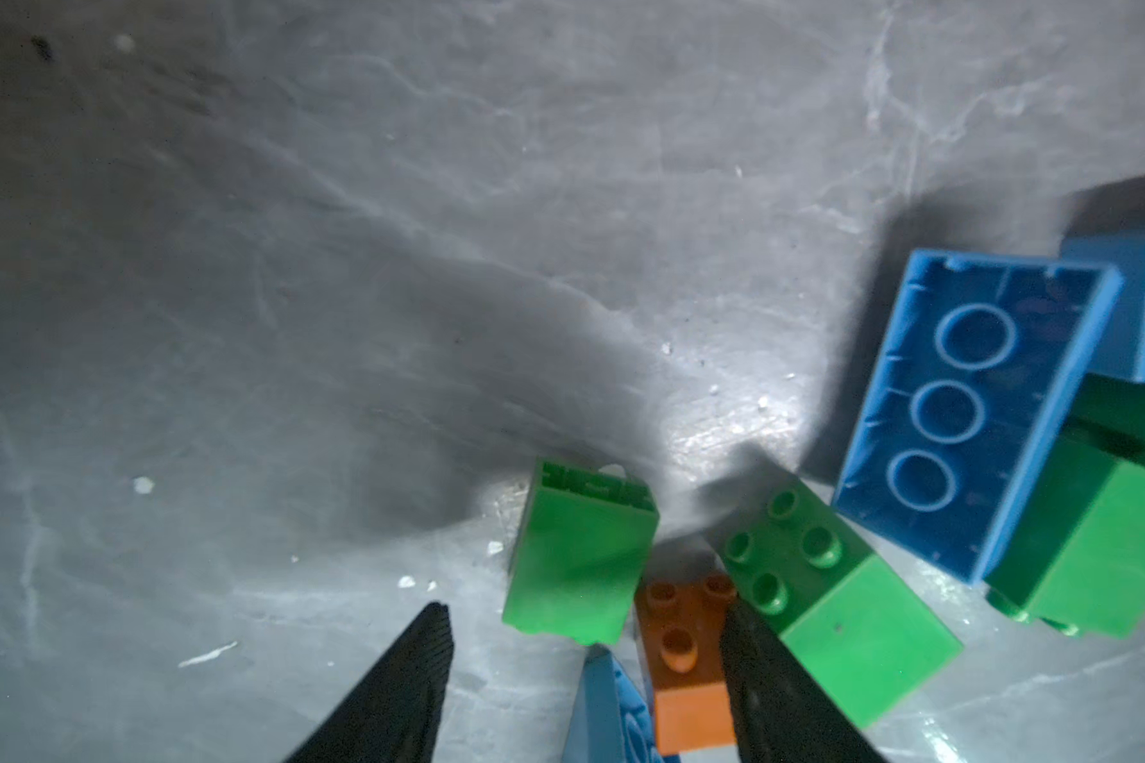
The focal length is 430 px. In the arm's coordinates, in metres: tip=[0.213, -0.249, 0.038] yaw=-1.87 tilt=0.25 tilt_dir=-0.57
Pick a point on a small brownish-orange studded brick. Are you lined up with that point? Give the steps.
Small brownish-orange studded brick: at (680, 649)
Going straight down, the gripper lands at: (585, 588)
Gap right in the image: about 0.023 m
Gap up in the image: about -0.013 m
Image right, in the arm's axes = (cos(yaw), sin(yaw)) = (cos(-1.87), sin(-1.87)) = (-0.295, -0.956)
Image up, in the arm's axes = (-sin(yaw), cos(yaw)) = (0.956, -0.295)
Move = gap right * image right + gap up * image up = 0.023 * (-0.295, -0.956) + (-0.013) * (0.956, -0.295) = (-0.019, -0.018) m
New position = tip + move = (0.213, -0.249) + (-0.019, -0.018) = (0.194, -0.267) m
Distance to move = sqrt((-0.019)^2 + (-0.018)^2) = 0.026 m
Lined up (within 0.02 m)? 0.026 >= 0.02, so no
